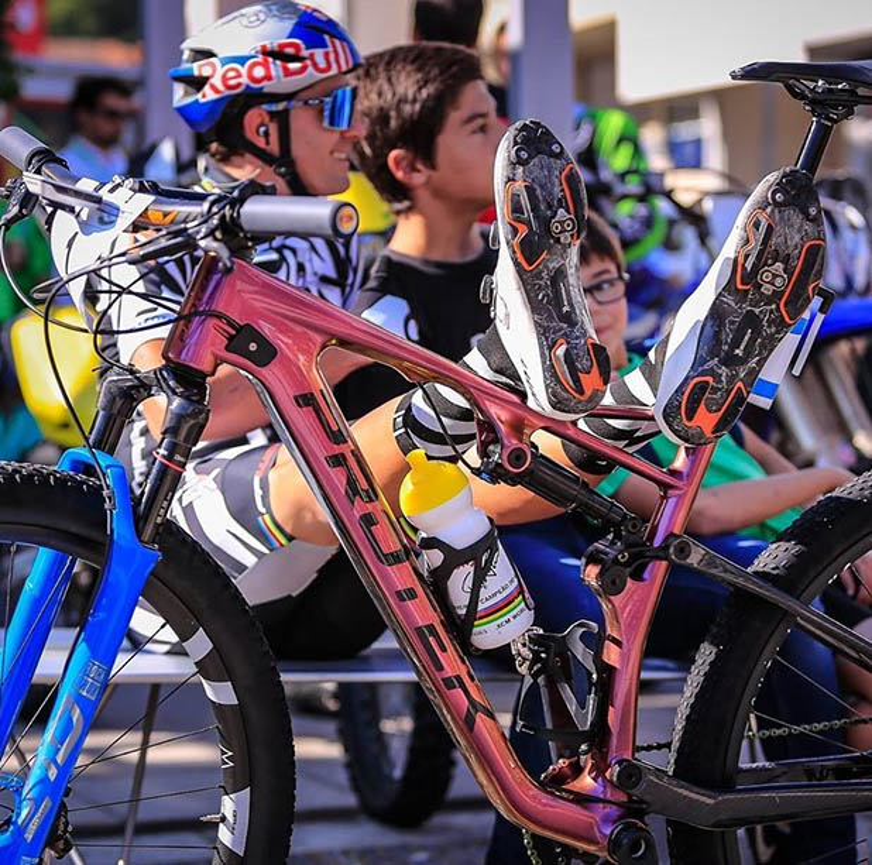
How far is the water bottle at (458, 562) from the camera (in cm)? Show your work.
Opposite edges: (409, 453), (508, 645)
Real size ≈ 30.2 cm
Apparent size = √((508 − 409)² + (645 − 453)²) = 216 px
Focal length ≈ 2800 px
Depth = focal length × real size / apparent size = 2800 × 30.2 / 216 = 391.5 cm
